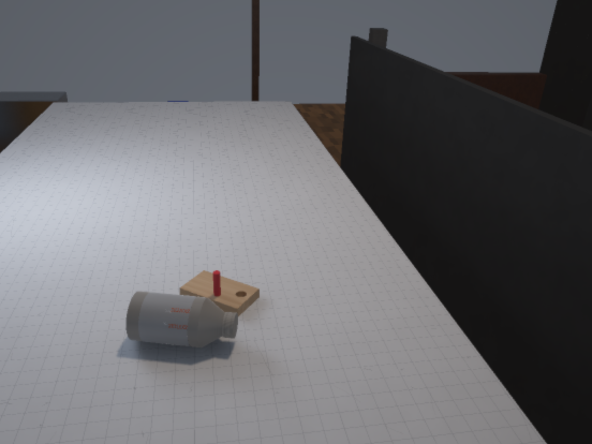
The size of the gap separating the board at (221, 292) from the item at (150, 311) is 35 mm.
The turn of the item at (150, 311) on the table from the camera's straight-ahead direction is 85 deg.
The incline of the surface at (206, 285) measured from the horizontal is 0 deg.
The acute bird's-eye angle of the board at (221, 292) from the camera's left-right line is 28 deg.
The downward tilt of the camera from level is 26 deg.
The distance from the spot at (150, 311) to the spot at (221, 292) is 127 mm.
